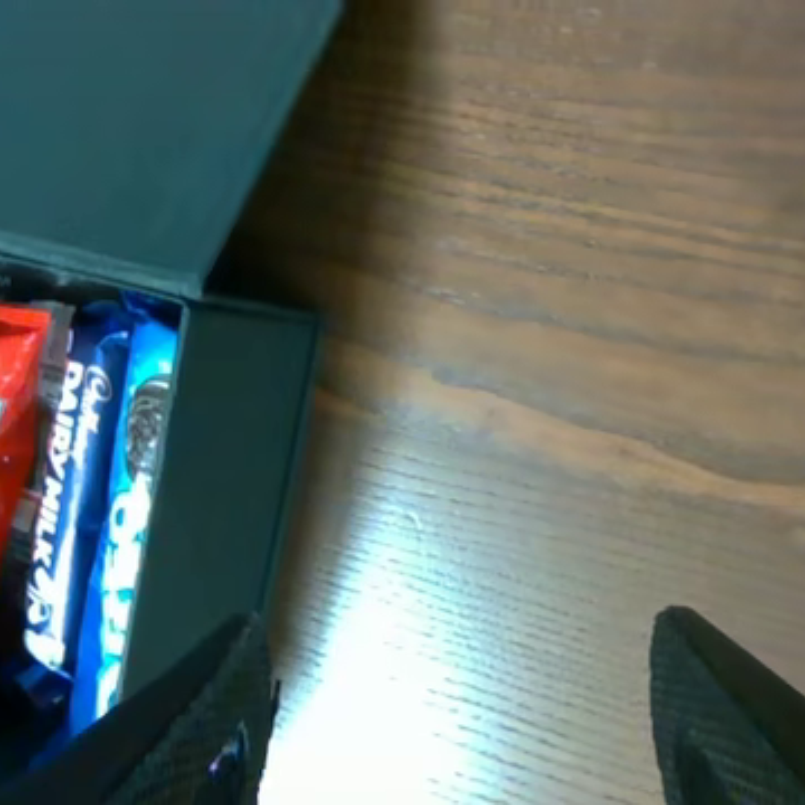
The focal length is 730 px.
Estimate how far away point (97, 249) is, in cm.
18.8
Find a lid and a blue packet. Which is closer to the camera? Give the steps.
Lid: pixel (48, 130), depth ~ 20.7 cm
Blue packet: pixel (68, 526), depth ~ 24.4 cm
Compare the depths: 20.7 < 24.4
Closer to the camera: lid
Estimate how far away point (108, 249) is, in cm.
18.7
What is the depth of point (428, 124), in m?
0.246
